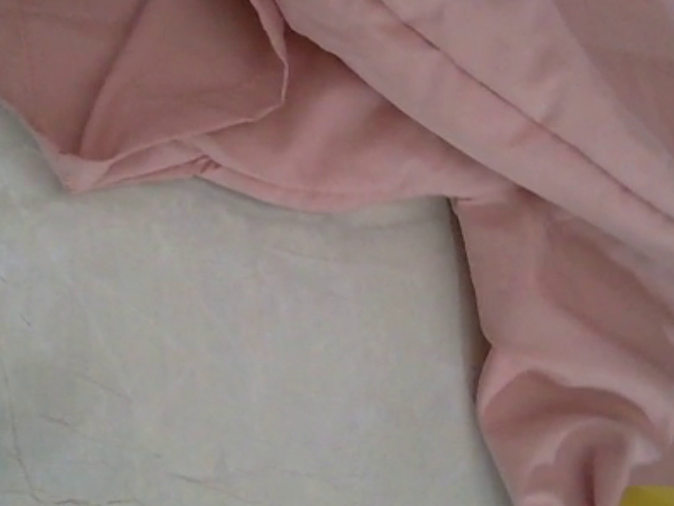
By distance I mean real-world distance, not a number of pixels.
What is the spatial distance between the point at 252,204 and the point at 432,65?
87mm

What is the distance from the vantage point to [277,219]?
0.903ft

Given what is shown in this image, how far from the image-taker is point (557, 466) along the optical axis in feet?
1.040

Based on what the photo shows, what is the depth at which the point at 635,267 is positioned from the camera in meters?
0.356

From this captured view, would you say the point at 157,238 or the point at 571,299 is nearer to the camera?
the point at 157,238

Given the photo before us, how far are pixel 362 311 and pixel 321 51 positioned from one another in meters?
0.110

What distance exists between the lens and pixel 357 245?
29.6cm

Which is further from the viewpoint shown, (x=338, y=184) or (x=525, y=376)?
(x=525, y=376)

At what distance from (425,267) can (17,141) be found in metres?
0.183

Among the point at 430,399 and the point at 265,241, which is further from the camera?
the point at 430,399

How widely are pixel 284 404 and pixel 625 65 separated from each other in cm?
23.4

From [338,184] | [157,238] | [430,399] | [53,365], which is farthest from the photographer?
[430,399]

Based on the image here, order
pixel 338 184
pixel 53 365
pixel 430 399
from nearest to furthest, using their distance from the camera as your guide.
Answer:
pixel 53 365 < pixel 338 184 < pixel 430 399

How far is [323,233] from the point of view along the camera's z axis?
0.287 metres

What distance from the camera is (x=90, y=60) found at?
0.234 metres

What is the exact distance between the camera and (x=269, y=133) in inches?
10.23

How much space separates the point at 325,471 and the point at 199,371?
0.071 metres

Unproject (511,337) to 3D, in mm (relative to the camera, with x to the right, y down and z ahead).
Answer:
(78, 38, 310)

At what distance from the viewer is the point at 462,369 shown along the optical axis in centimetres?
32.3

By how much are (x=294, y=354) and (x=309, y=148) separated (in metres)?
0.084

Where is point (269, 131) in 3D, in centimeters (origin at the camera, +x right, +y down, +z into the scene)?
(-2.7, -4.7, 26.0)

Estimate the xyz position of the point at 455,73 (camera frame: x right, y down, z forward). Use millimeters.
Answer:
(42, -64, 244)

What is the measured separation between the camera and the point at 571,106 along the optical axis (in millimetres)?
257
